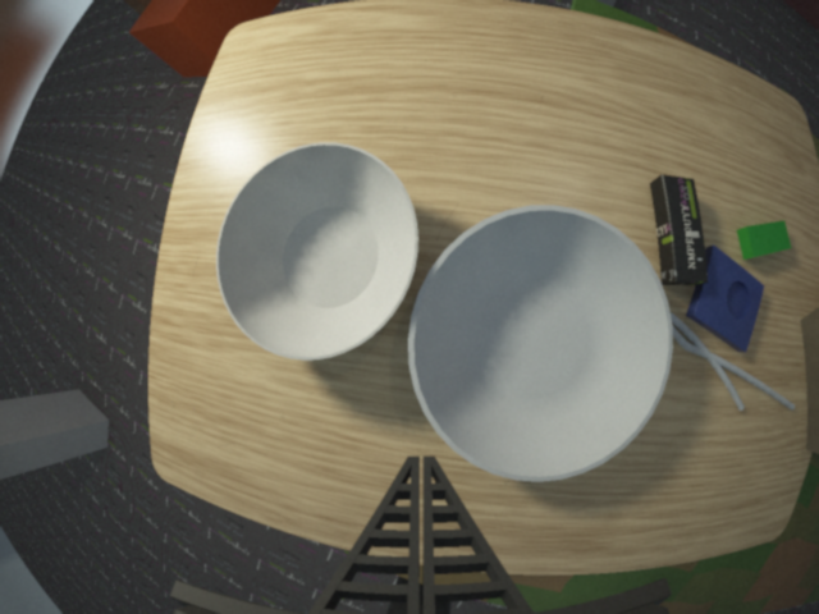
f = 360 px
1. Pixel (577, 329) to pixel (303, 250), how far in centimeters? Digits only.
18.0
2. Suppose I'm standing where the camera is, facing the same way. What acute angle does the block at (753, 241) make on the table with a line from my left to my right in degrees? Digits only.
11
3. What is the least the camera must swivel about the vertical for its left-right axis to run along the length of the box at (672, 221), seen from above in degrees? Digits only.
90
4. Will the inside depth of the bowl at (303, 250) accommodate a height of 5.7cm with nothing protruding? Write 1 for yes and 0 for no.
0
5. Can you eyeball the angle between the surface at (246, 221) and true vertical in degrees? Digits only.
33
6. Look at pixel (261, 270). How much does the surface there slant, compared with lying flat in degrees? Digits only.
43
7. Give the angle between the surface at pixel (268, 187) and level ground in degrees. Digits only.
59
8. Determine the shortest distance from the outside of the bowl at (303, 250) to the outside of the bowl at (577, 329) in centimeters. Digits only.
0.6
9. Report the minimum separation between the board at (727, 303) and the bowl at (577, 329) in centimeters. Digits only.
4.2
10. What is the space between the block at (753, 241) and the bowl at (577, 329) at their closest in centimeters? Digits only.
10.9
